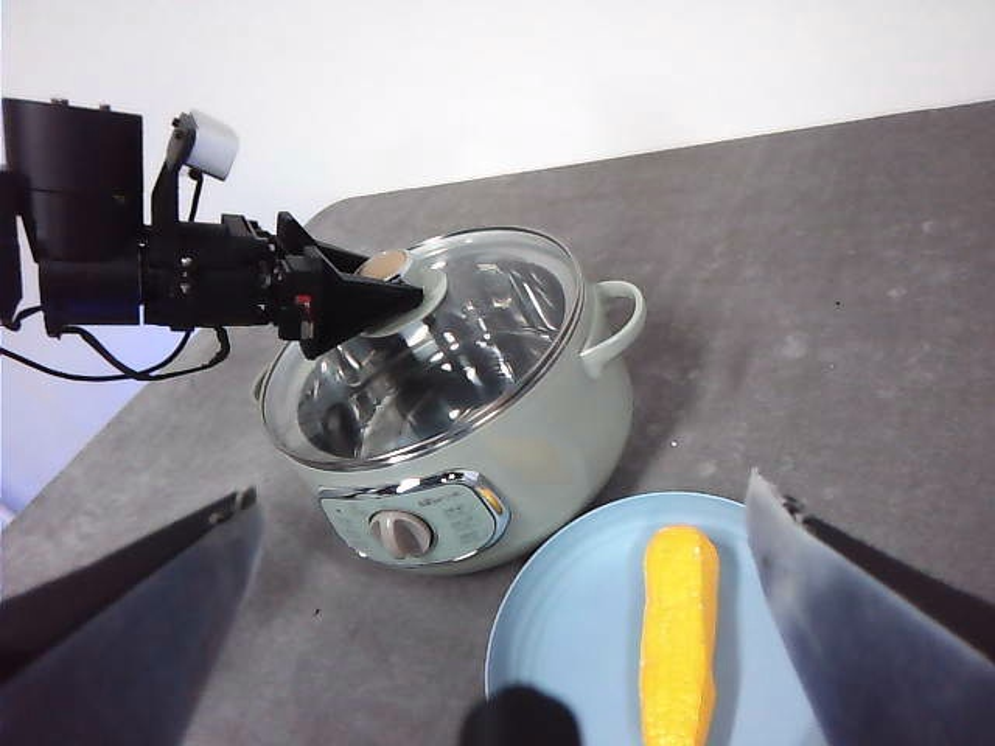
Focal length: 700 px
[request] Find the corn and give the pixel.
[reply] 680,630
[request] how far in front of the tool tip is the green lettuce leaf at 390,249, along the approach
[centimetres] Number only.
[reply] not in view
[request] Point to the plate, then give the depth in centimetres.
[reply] 560,655, 41.5 centimetres
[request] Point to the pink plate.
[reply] not found
